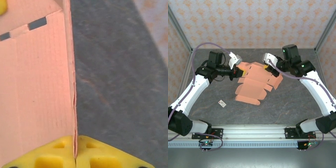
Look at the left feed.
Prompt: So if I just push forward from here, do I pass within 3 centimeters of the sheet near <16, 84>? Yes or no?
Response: no

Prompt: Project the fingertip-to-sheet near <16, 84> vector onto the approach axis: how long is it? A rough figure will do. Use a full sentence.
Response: Ignoring sideways offset, the sheet near <16, 84> is ahead of the fingertips along the gripper's pointing direction by 6 centimeters.

